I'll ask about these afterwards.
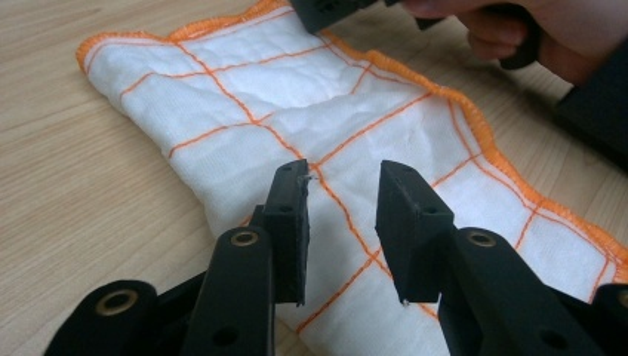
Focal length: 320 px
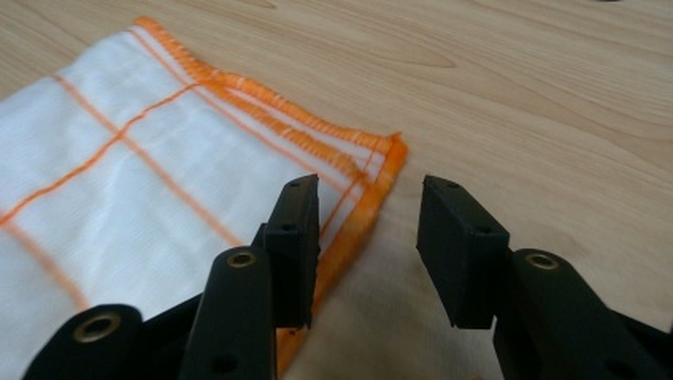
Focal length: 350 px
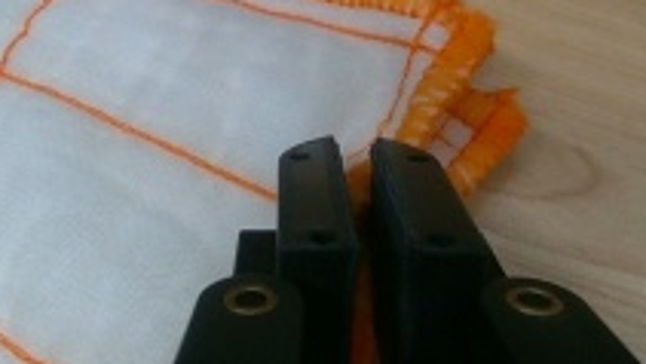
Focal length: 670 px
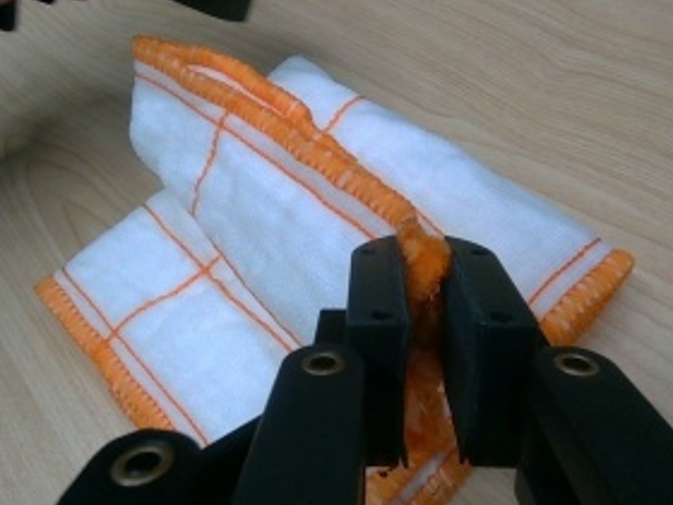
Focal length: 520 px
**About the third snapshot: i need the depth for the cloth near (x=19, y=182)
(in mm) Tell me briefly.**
108 millimeters, roughly.

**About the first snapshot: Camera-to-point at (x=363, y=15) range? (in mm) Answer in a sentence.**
The point at (x=363, y=15) sits about 245 millimeters away.

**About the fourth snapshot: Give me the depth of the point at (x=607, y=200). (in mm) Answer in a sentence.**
The depth is 169 millimeters.

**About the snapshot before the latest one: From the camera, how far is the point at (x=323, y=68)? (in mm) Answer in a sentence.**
Its depth is about 115 millimeters.

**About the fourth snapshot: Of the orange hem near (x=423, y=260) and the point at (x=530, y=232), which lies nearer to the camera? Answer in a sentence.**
The orange hem near (x=423, y=260) is nearer the lens.

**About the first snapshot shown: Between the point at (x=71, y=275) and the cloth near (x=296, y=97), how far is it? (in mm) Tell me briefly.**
Estimated: 130 millimeters.

